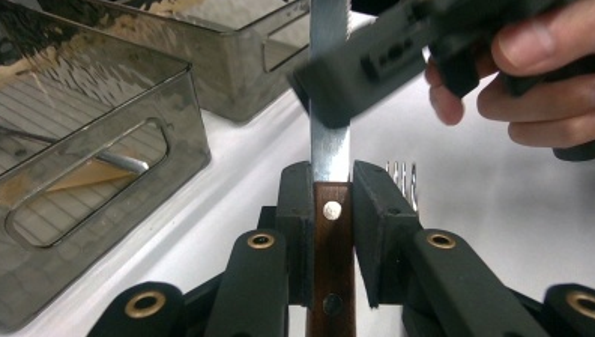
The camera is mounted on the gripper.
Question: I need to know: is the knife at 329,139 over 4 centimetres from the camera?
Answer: yes

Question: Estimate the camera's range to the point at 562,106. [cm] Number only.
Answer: 14.2

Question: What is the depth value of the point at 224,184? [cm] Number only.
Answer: 23.0

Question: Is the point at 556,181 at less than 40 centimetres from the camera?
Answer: yes

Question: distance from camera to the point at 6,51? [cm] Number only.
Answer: 31.4

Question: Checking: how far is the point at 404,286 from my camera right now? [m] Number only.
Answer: 0.072

